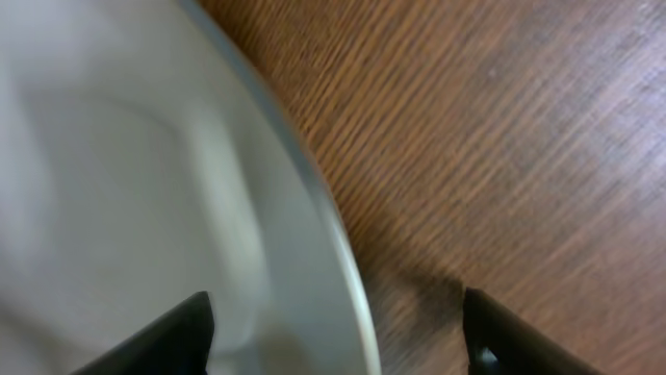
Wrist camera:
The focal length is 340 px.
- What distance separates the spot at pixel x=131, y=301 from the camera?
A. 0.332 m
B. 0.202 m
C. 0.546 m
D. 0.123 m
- D.
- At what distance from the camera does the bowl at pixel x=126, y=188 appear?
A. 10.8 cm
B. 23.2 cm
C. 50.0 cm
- A.
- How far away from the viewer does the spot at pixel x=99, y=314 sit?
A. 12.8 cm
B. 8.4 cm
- A.
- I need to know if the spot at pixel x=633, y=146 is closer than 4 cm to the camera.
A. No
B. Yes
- A.
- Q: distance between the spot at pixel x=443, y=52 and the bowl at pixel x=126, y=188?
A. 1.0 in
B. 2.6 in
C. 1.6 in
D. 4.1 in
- D.
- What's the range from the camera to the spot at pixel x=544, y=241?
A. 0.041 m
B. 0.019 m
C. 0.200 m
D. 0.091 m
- D.
